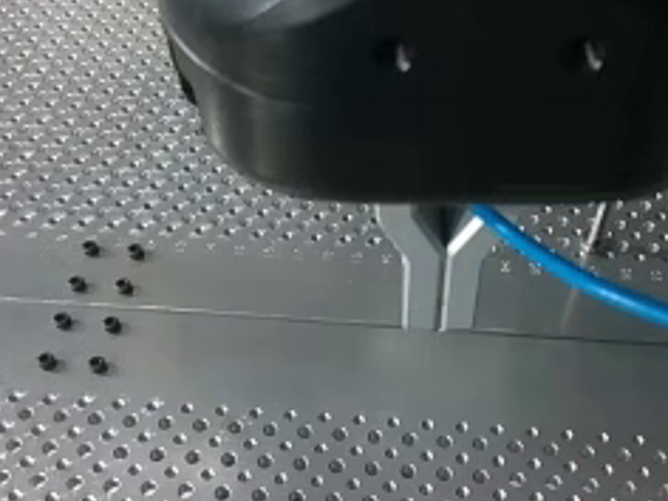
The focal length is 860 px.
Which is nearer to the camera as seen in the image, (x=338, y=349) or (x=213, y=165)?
(x=338, y=349)

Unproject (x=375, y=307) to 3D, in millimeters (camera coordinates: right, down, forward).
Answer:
(26, 36, 549)

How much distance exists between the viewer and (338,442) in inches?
19.07

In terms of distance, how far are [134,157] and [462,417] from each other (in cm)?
31.5

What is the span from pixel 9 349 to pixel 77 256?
0.259ft

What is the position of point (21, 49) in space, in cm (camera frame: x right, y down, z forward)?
(-25.8, -16.6, 73.2)

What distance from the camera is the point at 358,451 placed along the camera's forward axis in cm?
48.5

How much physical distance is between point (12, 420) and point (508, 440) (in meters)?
0.282

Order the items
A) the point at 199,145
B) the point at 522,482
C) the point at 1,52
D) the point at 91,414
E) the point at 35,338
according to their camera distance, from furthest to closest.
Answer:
1. the point at 1,52
2. the point at 199,145
3. the point at 35,338
4. the point at 91,414
5. the point at 522,482

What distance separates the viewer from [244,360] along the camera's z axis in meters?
0.523

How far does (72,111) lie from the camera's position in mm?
680

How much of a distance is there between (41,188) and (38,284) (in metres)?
0.091

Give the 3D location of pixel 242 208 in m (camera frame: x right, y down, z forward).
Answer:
(-0.065, -0.030, 0.609)

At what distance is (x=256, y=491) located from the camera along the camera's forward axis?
468 mm

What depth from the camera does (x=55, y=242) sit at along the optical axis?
0.590 m

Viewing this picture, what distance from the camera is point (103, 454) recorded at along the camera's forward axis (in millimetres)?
483

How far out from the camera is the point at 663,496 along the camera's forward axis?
460 mm

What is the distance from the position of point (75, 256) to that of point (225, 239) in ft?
0.322

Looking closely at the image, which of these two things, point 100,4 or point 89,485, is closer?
point 89,485

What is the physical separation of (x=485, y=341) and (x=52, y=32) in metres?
0.465

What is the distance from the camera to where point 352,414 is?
49.7 cm

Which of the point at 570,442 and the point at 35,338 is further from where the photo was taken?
the point at 35,338

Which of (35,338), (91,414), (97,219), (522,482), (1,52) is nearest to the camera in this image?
(522,482)
